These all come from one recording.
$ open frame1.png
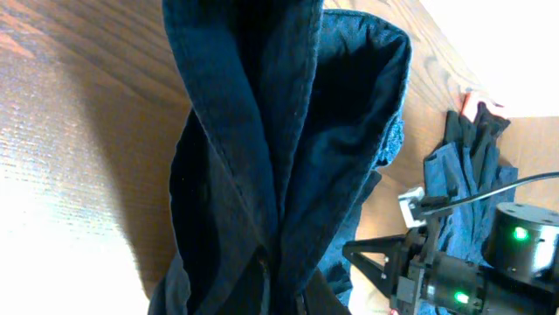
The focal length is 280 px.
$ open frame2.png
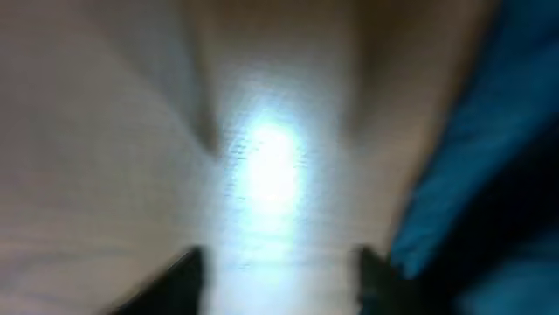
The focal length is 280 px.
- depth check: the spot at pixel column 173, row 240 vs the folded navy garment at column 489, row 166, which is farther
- The spot at pixel column 173, row 240 is farther.
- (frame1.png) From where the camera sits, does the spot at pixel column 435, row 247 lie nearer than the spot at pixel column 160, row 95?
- no
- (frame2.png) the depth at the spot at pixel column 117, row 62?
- I'd estimate 8.6 centimetres.
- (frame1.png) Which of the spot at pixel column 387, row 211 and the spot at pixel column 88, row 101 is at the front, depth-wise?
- The spot at pixel column 88, row 101 is closest.
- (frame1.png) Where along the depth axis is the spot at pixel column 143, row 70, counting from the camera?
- Around 25.1 centimetres.
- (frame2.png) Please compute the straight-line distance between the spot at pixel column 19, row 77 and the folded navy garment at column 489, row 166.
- Somewhere around 17.2 centimetres.
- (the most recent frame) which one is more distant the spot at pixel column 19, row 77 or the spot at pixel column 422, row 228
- I think the spot at pixel column 422, row 228.
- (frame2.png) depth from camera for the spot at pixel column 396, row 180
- Approximately 11.9 centimetres.
